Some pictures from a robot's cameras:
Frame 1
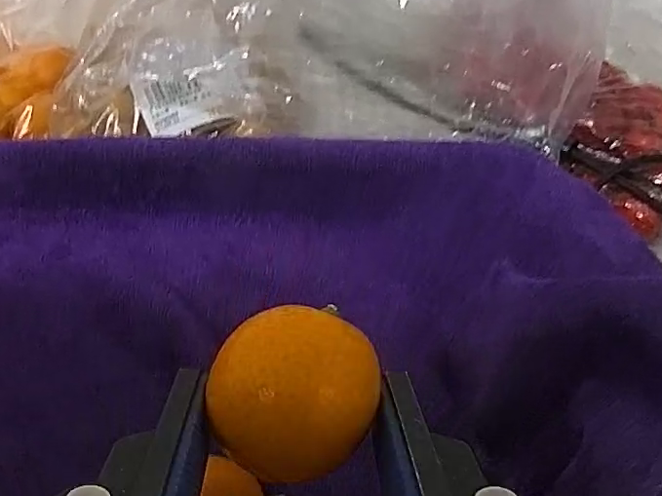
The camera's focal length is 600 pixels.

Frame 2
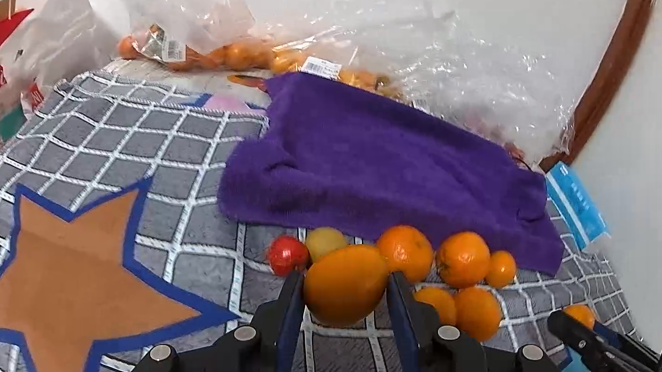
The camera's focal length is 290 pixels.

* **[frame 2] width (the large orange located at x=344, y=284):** 3.7 cm.
